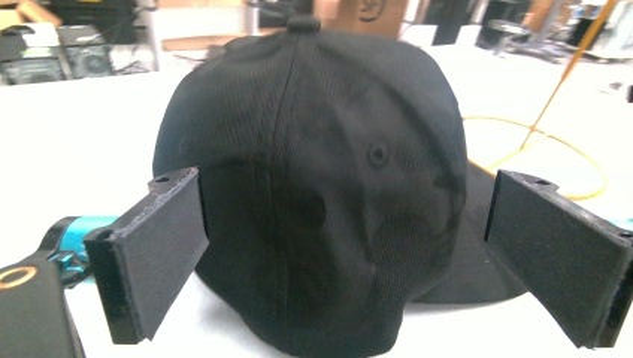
How far is the point at (215,260) to the cap at (312,185), in millimetres?
Roughly 52 mm.
How far back from the lens is the cap at (312,185), in millimetres?
The cap at (312,185) sits about 110 mm away.
In terms of depth, which comes first from the camera: the point at (245,67) or the point at (468,30)?
Going with the point at (245,67).
distance camera the point at (244,158)
Measure in millimetres.
114 mm.
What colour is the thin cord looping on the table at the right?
Yellow-orange
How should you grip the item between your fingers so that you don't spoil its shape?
Close your fingers gently on the fabric, using only enough force to lift it without crushing it.
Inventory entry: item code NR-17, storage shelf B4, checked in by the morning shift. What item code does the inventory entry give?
NR-17
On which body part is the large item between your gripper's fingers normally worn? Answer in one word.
Head
